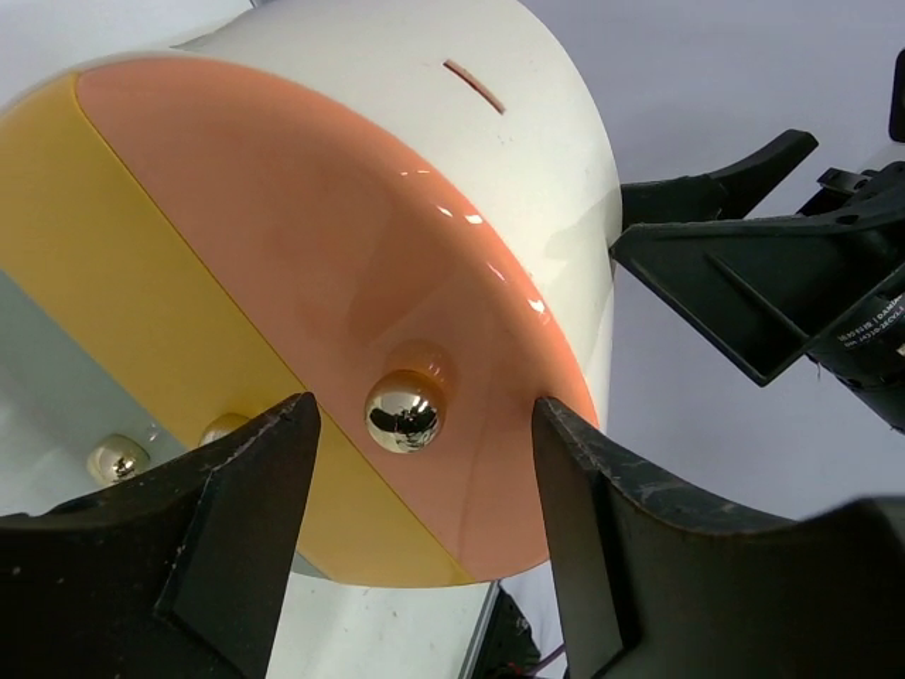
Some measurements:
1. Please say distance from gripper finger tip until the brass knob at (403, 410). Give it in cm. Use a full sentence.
The distance separating the brass knob at (403, 410) from the fingertips is 0.6 cm.
